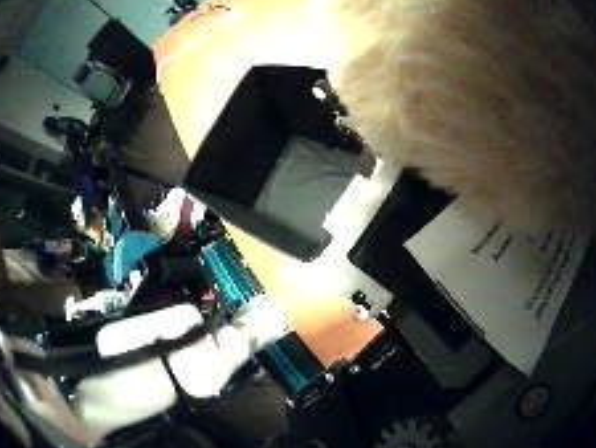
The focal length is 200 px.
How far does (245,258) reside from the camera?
596 millimetres

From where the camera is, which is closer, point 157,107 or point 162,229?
point 162,229

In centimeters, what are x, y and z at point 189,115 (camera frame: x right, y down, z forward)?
(-50.9, -49.4, 76.4)

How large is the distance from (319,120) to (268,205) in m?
0.279

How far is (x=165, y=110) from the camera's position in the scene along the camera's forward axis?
2217 millimetres

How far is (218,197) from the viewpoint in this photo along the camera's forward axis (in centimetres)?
43.6

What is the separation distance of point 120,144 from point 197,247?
9.986 ft

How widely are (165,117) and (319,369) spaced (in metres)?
3.138

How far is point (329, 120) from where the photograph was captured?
43.0 centimetres

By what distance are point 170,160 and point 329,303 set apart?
2.325 meters

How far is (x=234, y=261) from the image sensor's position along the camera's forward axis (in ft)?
2.147

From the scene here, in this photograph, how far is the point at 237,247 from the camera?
2.141 feet

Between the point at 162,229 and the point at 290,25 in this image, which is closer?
the point at 290,25

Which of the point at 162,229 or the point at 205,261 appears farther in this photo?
the point at 162,229

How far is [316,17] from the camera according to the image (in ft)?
2.168

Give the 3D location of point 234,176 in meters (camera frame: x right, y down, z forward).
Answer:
(-0.151, -0.111, 0.451)

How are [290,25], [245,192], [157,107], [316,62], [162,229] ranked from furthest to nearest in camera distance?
[157,107] > [162,229] > [290,25] > [316,62] > [245,192]

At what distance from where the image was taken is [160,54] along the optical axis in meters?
1.064

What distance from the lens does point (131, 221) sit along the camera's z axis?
26.04 inches

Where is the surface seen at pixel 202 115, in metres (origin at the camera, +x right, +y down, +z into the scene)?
(-0.421, -0.468, 0.736)

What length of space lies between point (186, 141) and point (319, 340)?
88.5 cm

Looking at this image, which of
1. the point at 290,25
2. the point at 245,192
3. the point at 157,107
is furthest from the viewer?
the point at 157,107

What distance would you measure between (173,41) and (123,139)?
2.427 metres
